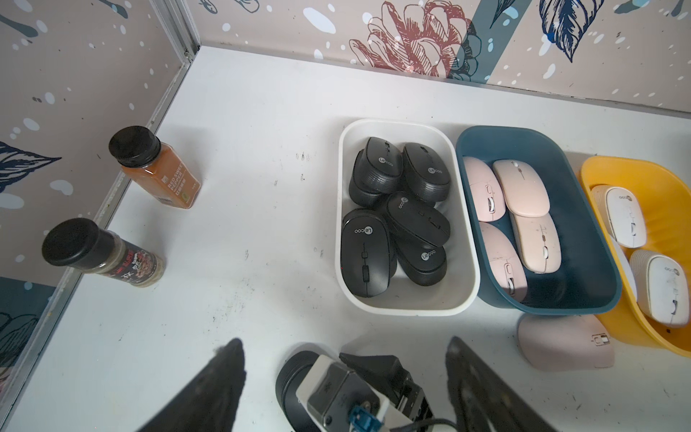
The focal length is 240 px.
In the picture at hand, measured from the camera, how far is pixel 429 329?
0.991ft

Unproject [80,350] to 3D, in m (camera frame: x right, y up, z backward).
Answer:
(-0.288, -0.143, -0.264)

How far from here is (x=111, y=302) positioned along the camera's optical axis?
285 millimetres

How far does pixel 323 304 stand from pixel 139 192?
0.982ft

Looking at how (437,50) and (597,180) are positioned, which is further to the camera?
(437,50)

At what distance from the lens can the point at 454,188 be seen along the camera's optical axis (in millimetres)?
323

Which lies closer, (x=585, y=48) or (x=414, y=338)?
(x=414, y=338)

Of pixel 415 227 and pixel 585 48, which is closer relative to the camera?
pixel 415 227

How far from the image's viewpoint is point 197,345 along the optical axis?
0.904ft

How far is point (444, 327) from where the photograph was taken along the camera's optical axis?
0.305m

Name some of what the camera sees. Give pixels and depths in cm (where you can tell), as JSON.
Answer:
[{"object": "white bin", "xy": [463, 239], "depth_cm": 29.3}, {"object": "yellow bin", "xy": [643, 175]}, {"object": "blue bin", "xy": [594, 262], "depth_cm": 30.3}, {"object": "black mice", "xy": [368, 254], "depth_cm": 27.2}, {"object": "loose pink mouse", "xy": [564, 344], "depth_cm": 27.7}, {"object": "white mice", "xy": [626, 217], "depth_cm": 36.0}]

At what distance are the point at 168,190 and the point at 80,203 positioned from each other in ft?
0.575

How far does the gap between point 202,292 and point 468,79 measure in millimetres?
624

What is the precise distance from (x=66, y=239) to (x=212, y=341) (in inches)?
6.39

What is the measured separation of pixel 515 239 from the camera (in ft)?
1.162

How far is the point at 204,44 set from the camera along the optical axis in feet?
1.691

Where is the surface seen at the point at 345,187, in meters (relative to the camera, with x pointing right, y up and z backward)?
(0.003, 0.033, -0.363)

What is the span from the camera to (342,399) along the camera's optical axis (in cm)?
14.6
